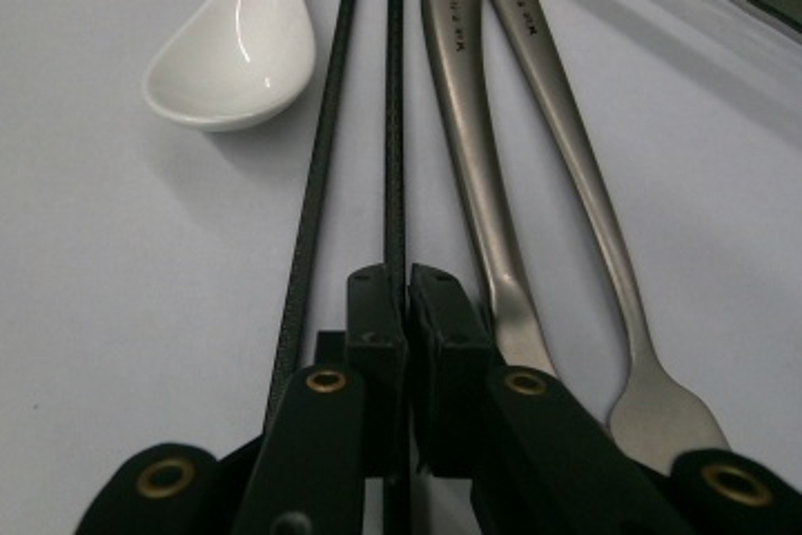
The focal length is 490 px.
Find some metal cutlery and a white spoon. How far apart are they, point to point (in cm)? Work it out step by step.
Metal cutlery: at (480, 168), depth ~ 11.9 cm
White spoon: at (235, 61), depth ~ 13.1 cm
Difference in the image plane ~ 7.1 cm
Depth difference = 13.1 - 11.9 = 1.2 cm
Distance = sqrt(difference in the image plane**2 + depth difference**2) = sqrt(7.1**2 + 1.2**2) = 7.2 cm
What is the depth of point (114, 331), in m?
0.115
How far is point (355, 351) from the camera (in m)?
0.070
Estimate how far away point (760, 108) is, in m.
0.123
